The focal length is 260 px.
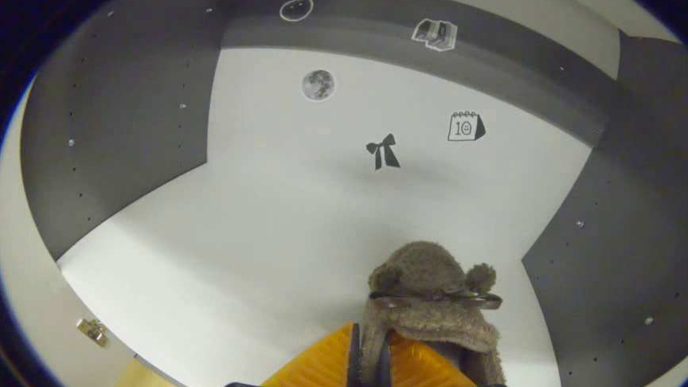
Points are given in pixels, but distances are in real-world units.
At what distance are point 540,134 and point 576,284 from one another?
181mm

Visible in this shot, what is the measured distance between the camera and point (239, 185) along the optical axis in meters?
0.323

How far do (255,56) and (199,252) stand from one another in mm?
256

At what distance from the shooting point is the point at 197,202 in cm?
27.4

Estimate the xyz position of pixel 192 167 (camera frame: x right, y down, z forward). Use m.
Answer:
(-0.219, -0.049, 0.319)

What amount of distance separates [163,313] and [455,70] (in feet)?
1.150

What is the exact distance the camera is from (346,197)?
1.042 ft

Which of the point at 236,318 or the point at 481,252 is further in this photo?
the point at 481,252

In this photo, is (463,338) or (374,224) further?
(374,224)

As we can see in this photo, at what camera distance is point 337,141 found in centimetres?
28.5

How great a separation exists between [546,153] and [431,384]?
0.274 metres

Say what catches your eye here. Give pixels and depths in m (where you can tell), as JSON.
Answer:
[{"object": "brown fuzzy shoe", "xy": [434, 289]}, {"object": "back panel", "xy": [385, 152], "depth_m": 0.275}]

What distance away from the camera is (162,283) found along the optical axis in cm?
16.1

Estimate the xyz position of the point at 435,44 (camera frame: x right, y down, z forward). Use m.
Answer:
(0.084, -0.172, 0.201)

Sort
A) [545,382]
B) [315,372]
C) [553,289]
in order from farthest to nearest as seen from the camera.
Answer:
[553,289] → [545,382] → [315,372]

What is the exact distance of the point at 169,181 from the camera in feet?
0.925

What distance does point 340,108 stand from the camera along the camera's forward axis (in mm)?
264

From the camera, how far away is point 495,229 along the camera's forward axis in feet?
0.900
